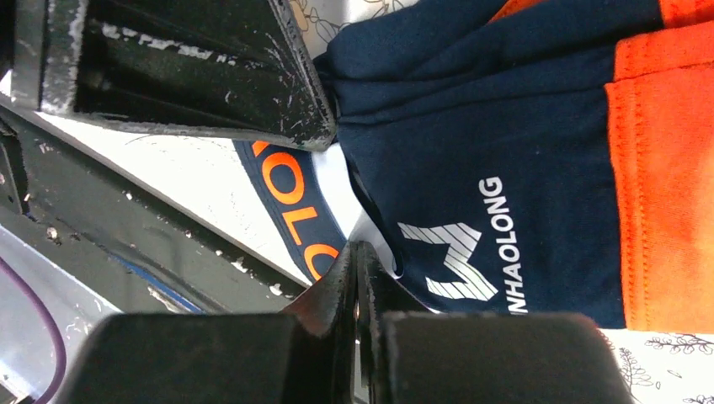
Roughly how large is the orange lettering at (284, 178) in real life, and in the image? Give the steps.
Physical size: about 2.2 cm
Opposite edges: (272, 154), (296, 202)
Size in the image = sqrt((296 - 272)^2 + (202 - 154)^2) = 54 px
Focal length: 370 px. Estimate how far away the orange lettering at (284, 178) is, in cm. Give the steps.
Distance = focal length * physical size / size in the image = 370 * 2.2 / 54 = 15.1 cm
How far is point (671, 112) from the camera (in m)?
0.080
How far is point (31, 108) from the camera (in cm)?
7.7
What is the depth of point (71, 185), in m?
0.249
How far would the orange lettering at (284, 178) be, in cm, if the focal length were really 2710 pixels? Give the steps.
Distance = focal length * physical size / size in the image = 2710 * 2.2 / 54 = 110.4 cm
